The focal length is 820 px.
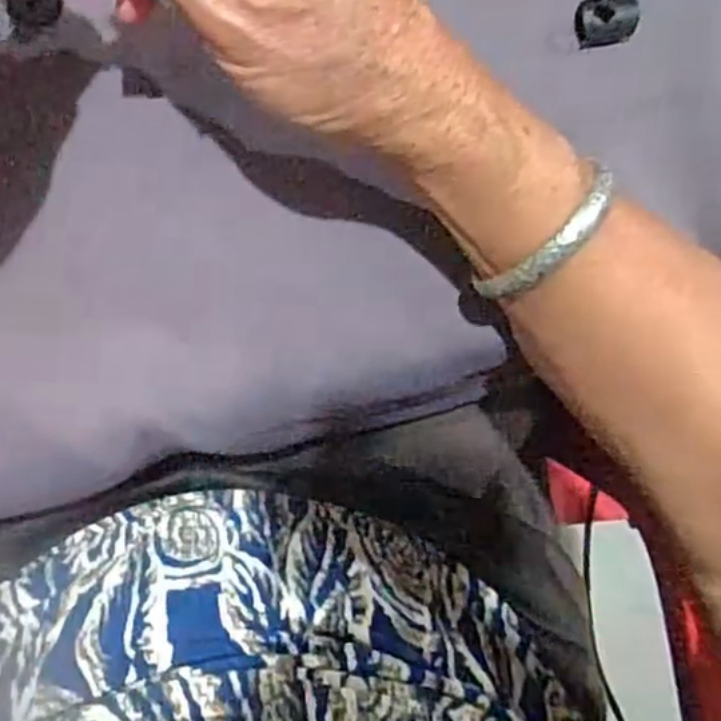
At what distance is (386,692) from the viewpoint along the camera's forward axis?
0.283 meters

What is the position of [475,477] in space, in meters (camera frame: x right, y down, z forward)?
(0.055, 0.057, 0.415)

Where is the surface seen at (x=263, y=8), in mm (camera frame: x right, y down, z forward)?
(-25, -90, 205)

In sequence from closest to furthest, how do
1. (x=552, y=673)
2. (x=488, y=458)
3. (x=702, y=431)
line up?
(x=702, y=431), (x=552, y=673), (x=488, y=458)

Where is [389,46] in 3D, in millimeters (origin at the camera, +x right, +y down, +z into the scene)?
(7, -82, 214)

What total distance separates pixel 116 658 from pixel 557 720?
0.183m

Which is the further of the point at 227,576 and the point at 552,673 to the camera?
the point at 552,673

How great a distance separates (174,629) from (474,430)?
18.0cm

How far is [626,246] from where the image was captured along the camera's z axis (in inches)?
10.08

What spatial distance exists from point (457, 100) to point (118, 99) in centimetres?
14.0

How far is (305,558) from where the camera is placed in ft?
1.109

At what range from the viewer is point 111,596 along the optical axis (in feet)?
1.043

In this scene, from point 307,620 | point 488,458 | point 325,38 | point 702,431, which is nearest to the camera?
point 325,38

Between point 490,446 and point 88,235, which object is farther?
point 490,446

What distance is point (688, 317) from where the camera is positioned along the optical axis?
26.0 centimetres

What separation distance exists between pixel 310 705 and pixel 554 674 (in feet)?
0.479

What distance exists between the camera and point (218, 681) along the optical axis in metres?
0.281

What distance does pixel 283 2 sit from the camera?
0.671 ft

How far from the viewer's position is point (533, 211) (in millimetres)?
246

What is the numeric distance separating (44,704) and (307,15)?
0.255 metres

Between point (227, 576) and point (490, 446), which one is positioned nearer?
point (227, 576)

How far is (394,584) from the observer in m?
0.342

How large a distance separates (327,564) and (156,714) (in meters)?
0.091
